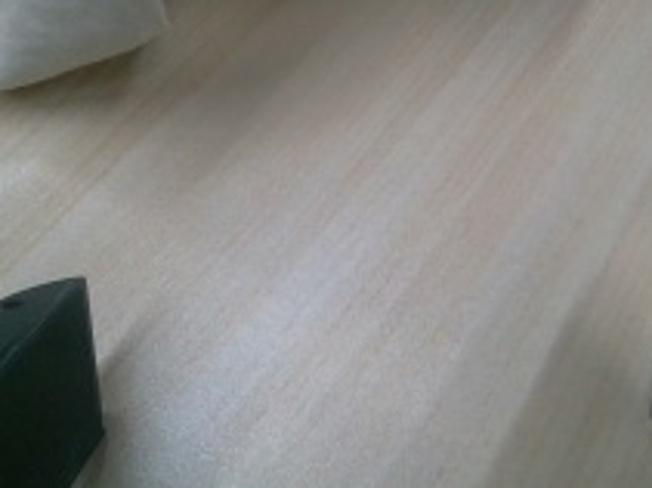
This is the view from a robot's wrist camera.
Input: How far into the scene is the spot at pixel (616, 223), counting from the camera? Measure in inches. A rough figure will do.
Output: 5in
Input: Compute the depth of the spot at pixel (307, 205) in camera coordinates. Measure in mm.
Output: 120mm
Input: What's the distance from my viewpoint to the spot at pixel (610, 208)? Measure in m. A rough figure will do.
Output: 0.12m
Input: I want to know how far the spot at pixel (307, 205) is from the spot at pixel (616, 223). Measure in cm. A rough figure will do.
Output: 5cm
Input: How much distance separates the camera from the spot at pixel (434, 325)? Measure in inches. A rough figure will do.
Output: 4in
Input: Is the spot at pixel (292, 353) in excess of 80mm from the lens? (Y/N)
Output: Y
